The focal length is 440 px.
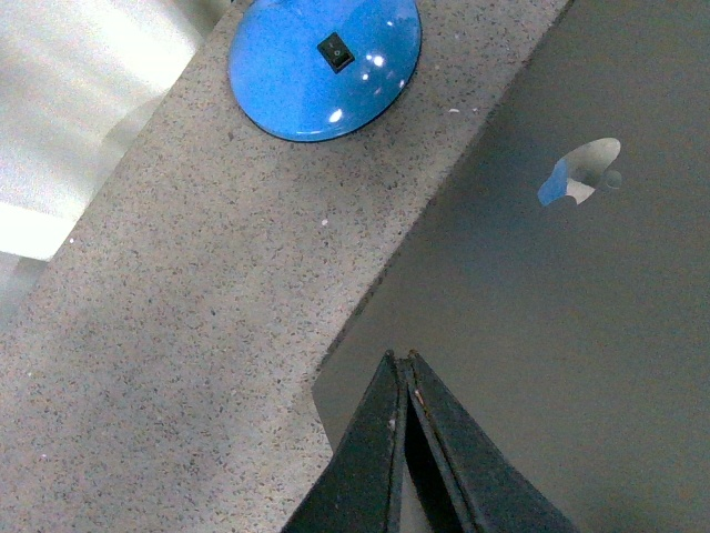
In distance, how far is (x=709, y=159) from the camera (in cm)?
22.5

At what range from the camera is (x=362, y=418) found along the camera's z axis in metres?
0.075

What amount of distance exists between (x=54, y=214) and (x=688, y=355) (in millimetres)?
406

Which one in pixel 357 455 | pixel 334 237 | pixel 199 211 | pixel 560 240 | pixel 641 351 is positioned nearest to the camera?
pixel 357 455

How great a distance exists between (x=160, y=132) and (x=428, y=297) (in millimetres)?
244

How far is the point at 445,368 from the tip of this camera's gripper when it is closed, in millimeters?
151

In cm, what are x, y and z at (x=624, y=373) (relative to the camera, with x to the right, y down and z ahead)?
(13.2, 4.9, 21.5)

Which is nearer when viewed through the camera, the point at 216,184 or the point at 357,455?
the point at 357,455

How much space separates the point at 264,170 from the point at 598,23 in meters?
0.226

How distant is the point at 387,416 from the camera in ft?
0.248

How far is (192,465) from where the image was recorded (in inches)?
10.88

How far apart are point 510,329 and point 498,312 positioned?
11mm

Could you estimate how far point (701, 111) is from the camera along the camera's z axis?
0.758 feet

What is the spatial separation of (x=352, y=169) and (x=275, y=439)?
0.573 feet

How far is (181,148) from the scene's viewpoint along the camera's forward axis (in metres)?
0.332

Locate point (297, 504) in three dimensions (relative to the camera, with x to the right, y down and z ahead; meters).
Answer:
(-0.033, 0.133, 0.253)

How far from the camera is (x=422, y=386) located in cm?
8.4

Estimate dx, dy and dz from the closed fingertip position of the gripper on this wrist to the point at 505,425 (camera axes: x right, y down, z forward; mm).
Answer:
(69, 57, 125)

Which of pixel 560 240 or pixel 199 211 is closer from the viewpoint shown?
pixel 560 240

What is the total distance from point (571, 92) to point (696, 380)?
166mm

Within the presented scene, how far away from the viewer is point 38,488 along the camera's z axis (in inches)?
12.01

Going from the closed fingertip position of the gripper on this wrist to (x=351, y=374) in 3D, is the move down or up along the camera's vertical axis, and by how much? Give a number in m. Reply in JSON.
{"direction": "down", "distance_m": 0.037}

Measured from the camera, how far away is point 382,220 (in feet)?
0.903

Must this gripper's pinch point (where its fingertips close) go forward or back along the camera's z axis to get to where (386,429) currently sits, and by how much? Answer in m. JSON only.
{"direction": "back", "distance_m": 0.029}

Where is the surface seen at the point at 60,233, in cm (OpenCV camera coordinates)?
(-22.7, -3.1, 33.9)

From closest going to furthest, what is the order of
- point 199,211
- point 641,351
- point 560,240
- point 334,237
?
1. point 641,351
2. point 560,240
3. point 334,237
4. point 199,211
